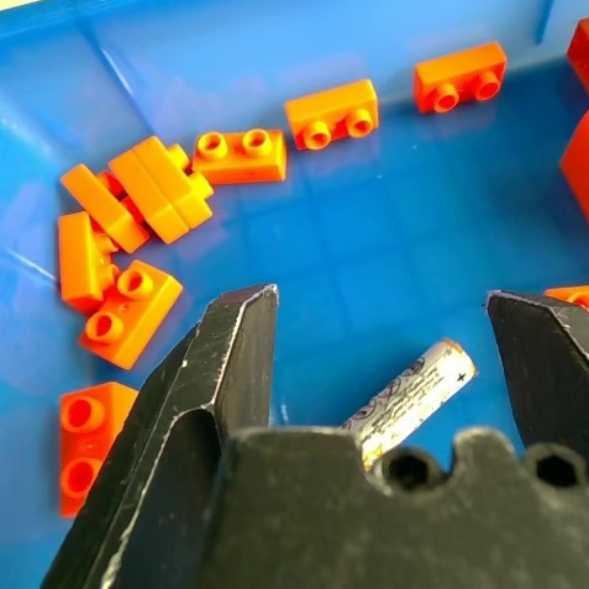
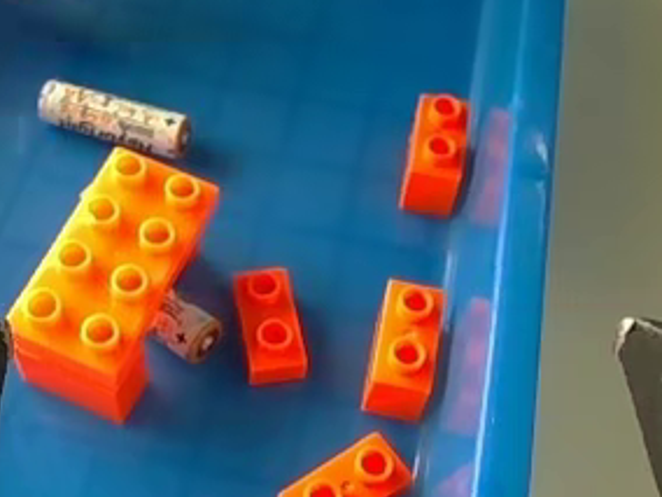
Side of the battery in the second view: left.
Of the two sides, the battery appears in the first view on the right.
